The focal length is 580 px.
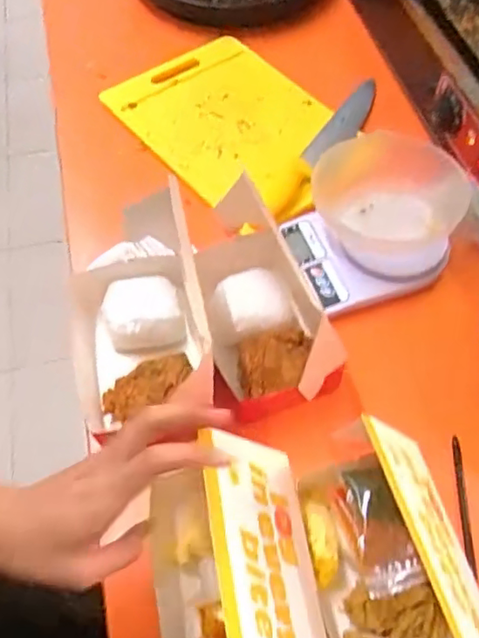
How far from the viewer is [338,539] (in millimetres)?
495

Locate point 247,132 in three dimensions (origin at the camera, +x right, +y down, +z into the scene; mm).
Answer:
(11, -262, 810)

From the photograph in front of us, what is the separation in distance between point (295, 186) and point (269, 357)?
0.276 metres

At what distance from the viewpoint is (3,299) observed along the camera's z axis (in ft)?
6.717

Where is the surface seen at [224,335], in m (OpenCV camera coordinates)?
(-0.016, 0.018, 0.644)

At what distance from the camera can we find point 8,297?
2040mm

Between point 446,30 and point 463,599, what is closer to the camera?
point 463,599

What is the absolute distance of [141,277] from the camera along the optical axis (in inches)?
25.37

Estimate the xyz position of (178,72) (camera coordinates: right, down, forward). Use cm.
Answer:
(-9.5, -38.7, 90.6)

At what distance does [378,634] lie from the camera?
0.482 metres

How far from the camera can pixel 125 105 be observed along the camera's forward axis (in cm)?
86.0

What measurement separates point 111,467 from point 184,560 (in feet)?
0.657

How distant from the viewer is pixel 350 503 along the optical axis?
0.482 m

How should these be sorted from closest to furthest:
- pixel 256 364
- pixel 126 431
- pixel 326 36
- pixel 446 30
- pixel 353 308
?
pixel 126 431 → pixel 256 364 → pixel 353 308 → pixel 446 30 → pixel 326 36

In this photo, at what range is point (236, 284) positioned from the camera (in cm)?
62.4

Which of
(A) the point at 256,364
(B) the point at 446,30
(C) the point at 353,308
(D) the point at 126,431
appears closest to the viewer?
(D) the point at 126,431

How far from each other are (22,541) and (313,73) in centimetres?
99.6

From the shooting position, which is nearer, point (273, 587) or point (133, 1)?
point (273, 587)

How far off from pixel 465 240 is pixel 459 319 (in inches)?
4.18

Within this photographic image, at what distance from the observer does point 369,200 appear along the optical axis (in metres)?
0.700

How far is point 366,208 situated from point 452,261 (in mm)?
133

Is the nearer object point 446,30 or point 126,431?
point 126,431

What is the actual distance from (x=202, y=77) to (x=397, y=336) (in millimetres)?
495
